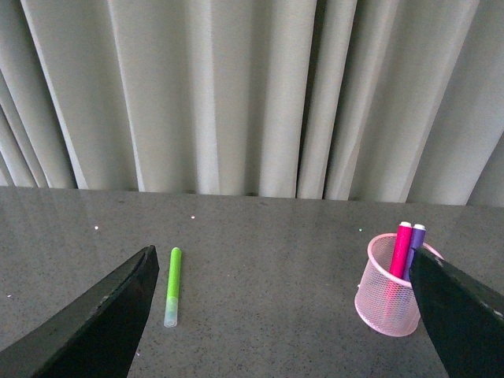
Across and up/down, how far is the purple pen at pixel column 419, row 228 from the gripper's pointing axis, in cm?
Go 18.2 cm right and 14.3 cm down.

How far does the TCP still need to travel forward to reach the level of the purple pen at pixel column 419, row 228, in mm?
210 mm ahead.

